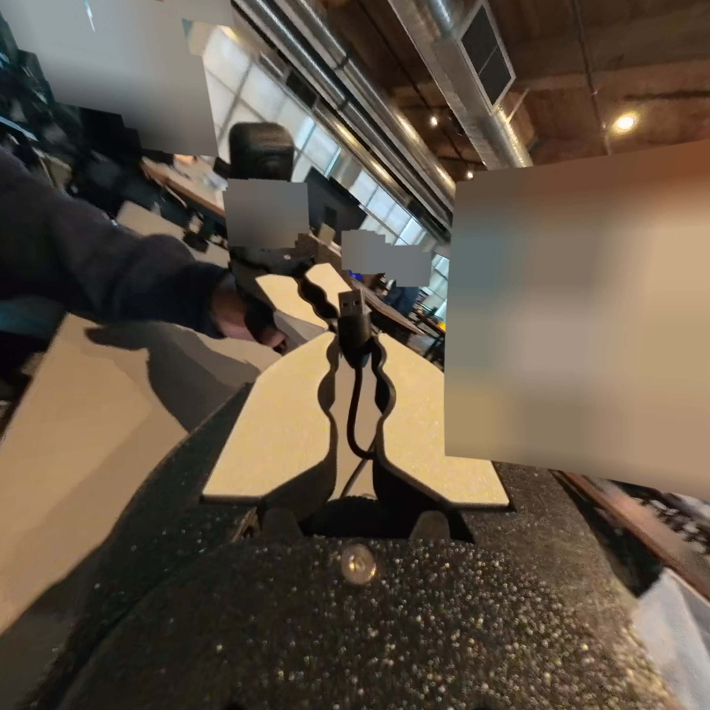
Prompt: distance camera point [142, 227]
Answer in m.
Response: 0.588 meters.

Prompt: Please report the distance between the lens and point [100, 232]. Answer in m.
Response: 0.275 meters.

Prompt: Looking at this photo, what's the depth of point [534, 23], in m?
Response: 2.620 meters.

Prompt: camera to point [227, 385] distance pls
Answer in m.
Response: 0.324 meters.

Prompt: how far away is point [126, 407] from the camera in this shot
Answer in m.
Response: 0.229 meters.

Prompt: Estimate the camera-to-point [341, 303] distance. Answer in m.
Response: 0.141 meters.

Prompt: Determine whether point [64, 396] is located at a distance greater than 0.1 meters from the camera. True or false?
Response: True.

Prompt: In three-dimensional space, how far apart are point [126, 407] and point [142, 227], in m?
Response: 0.523 meters.

